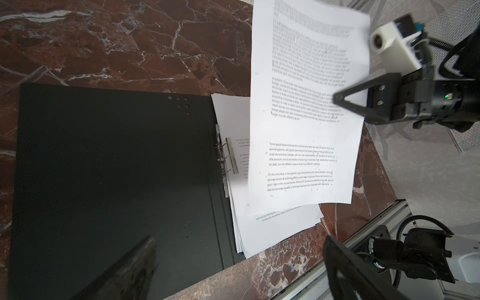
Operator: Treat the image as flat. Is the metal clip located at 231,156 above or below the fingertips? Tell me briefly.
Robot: In the image, the metal clip located at 231,156 is above the fingertips.
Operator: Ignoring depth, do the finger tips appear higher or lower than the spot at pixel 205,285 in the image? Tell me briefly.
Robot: In the image, the finger tips appear higher than the spot at pixel 205,285.
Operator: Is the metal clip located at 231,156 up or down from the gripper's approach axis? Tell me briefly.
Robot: You'd move down.
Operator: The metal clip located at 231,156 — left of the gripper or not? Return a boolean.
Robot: true
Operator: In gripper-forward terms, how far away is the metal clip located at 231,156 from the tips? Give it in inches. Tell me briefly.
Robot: Close to 8.5 in.
